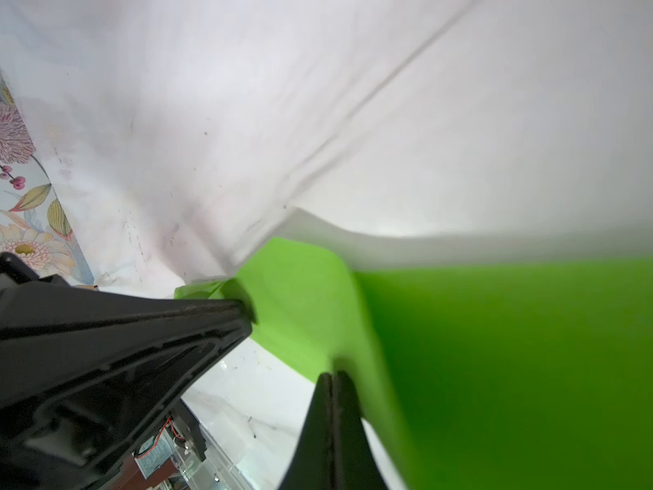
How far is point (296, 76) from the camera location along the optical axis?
2.39 inches

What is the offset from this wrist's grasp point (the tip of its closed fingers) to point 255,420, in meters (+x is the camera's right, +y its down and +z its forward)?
(-0.046, 0.058, 0.083)

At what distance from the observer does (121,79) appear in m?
0.122

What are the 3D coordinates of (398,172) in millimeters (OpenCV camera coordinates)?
(15, -14, 55)

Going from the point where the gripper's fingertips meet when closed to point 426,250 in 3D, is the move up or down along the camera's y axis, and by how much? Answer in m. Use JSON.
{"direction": "up", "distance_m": 0.045}

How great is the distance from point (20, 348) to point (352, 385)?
10.3 centimetres

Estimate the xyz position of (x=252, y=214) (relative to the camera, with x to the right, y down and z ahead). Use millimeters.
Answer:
(-26, -10, 94)

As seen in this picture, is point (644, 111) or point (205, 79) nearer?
point (644, 111)

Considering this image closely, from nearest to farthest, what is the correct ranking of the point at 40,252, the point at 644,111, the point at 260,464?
the point at 644,111 < the point at 260,464 < the point at 40,252

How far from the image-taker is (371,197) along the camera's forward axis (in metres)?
0.061

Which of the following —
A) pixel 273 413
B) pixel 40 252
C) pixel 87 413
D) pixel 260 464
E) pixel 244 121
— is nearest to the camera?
pixel 244 121

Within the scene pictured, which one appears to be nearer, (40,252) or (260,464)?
(260,464)

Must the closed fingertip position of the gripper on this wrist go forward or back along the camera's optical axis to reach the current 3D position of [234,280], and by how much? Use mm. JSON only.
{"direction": "forward", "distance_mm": 26}

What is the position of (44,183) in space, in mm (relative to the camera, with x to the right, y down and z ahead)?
(-498, -102, 487)

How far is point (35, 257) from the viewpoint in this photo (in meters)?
0.504

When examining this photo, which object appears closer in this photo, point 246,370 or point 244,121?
point 244,121

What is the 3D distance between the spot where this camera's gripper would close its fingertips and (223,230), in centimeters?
6.9

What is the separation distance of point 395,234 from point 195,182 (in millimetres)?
89

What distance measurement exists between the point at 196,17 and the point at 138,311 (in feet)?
0.306

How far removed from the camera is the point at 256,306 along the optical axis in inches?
4.63

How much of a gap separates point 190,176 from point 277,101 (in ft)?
0.210

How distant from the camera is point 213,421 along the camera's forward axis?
0.266 meters

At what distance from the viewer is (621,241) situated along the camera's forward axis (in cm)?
3.8

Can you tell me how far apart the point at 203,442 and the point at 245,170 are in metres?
0.379

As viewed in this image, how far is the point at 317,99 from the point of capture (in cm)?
6.0

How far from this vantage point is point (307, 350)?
4.05 inches

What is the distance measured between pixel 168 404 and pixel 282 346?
0.053 m
